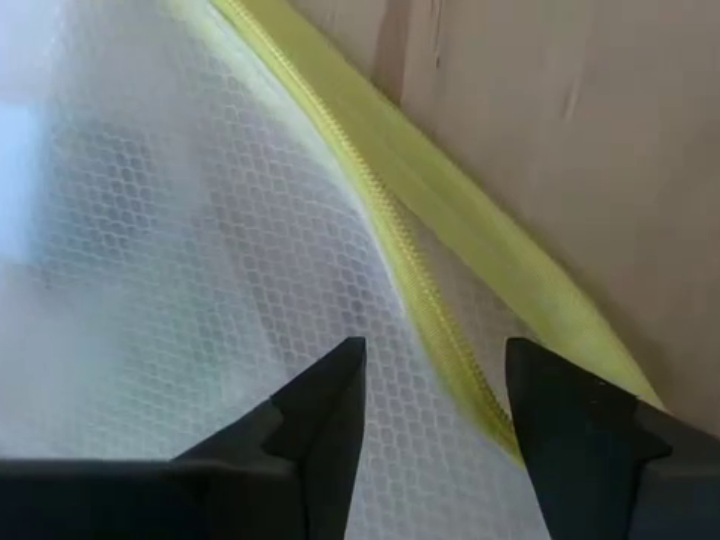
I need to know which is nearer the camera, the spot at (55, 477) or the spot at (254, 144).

the spot at (55, 477)

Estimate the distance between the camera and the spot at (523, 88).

roughly 11.3 cm

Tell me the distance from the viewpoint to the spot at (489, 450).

roughly 11.6 cm

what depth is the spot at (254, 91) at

roughly 13.1 cm

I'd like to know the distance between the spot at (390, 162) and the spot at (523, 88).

roughly 3.6 cm

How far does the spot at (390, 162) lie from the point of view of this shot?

roughly 12.2 cm

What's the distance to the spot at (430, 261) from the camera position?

roughly 12.1 cm

